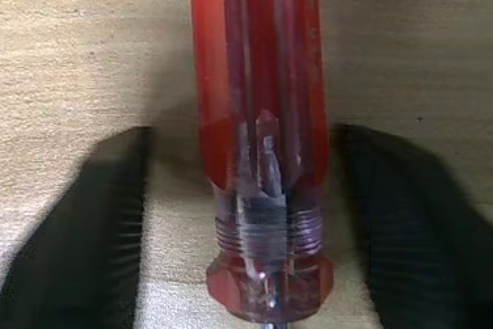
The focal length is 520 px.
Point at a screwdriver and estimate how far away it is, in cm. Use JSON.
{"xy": [257, 26], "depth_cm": 8.6}
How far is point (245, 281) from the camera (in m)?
0.090
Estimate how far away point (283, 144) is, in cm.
8.9
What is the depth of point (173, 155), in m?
0.104
